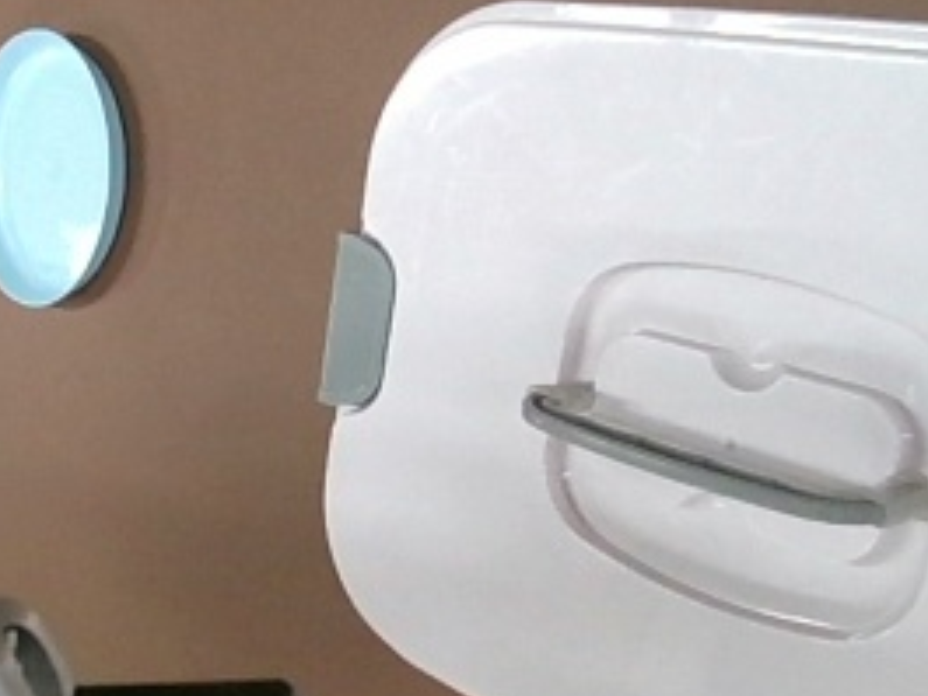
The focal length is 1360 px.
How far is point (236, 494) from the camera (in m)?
0.816
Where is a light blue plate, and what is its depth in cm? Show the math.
Pixel: (47, 155)
Edge pixels: (45, 29), (45, 306)
Apparent size = 306 - 29 = 277 px
Real size ~ 18.8 cm
Depth = focal length * real size / apparent size = 1360 * 18.8 / 277 = 92.3 cm
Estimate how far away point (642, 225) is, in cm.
41.6
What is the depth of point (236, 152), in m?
0.794
